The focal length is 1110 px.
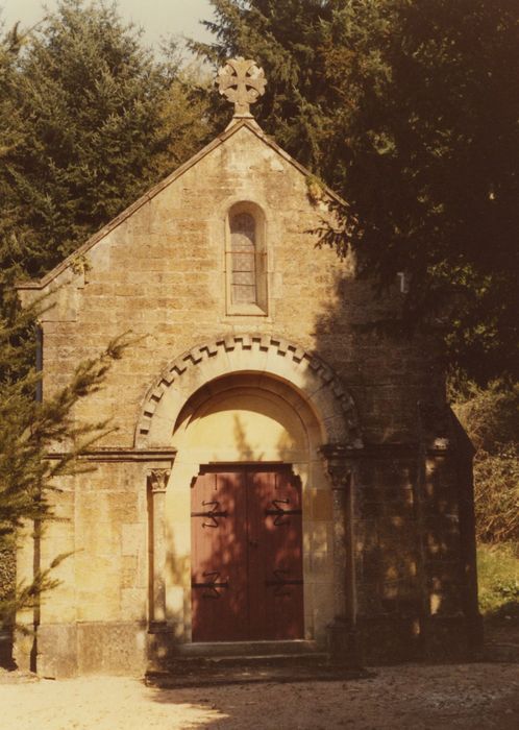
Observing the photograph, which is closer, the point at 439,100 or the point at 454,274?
the point at 439,100

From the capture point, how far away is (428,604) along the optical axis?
14492mm

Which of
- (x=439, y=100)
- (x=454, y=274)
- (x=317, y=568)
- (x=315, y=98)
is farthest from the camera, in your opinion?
(x=315, y=98)

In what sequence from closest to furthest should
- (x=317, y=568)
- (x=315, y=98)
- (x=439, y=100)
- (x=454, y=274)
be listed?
(x=439, y=100) → (x=454, y=274) → (x=317, y=568) → (x=315, y=98)

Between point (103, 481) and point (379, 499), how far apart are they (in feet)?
12.1

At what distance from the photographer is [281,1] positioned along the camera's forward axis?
27094 millimetres

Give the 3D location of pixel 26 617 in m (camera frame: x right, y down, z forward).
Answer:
(-3.00, 3.25, 14.28)

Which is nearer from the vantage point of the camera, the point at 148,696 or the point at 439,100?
the point at 439,100

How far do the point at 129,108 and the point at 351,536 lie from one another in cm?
1408

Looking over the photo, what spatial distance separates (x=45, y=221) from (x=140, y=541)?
11.6 metres

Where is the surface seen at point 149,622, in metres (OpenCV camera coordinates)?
(-1.43, 3.33, 14.40)

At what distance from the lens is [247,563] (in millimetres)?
15219

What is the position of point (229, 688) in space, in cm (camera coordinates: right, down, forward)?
(-35, 380, 1304)

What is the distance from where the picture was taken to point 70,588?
1418 centimetres

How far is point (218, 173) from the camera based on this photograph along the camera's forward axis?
50.5ft

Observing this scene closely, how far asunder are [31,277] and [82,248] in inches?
375

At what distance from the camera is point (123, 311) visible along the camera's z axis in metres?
15.0

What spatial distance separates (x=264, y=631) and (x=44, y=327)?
5058 mm

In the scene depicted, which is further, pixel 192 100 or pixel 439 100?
pixel 192 100

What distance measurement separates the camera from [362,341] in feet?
50.0

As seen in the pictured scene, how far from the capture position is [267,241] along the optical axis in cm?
1534

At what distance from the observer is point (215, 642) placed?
15.0 meters

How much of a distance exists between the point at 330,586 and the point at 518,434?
1038 centimetres
